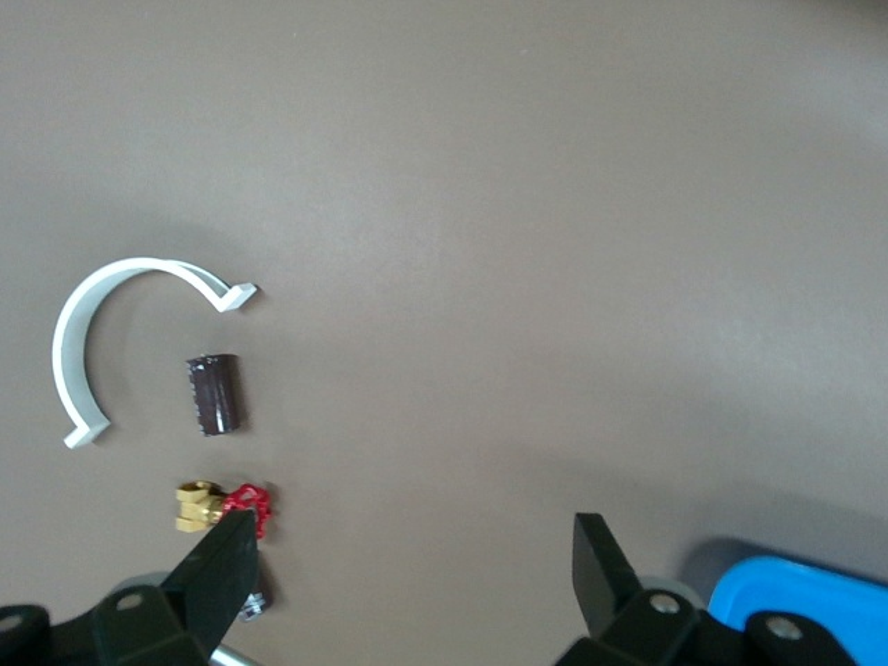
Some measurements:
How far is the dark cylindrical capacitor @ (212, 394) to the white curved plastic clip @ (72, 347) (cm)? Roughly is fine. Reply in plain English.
Somewhere around 13 cm.

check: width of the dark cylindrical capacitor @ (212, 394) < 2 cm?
no

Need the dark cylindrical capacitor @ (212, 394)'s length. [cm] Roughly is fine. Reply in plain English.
It measures roughly 6 cm.

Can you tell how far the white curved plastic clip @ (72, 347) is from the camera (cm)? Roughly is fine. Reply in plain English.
43 cm or so.

